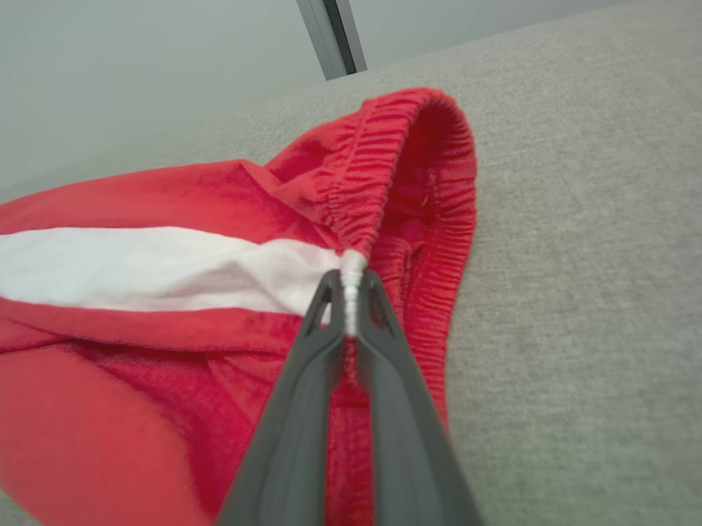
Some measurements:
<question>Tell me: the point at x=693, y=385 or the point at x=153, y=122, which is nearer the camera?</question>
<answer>the point at x=693, y=385</answer>
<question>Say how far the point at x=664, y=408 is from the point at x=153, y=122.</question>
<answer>80.7 centimeters</answer>
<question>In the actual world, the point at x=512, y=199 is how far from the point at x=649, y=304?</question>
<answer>6.0 centimeters</answer>
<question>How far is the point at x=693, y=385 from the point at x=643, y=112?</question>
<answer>12.5 centimeters</answer>
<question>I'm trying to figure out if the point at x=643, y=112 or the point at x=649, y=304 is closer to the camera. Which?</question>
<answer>the point at x=649, y=304</answer>
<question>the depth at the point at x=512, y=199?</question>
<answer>14.3 centimeters</answer>
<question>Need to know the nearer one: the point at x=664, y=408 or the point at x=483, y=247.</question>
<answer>the point at x=664, y=408</answer>
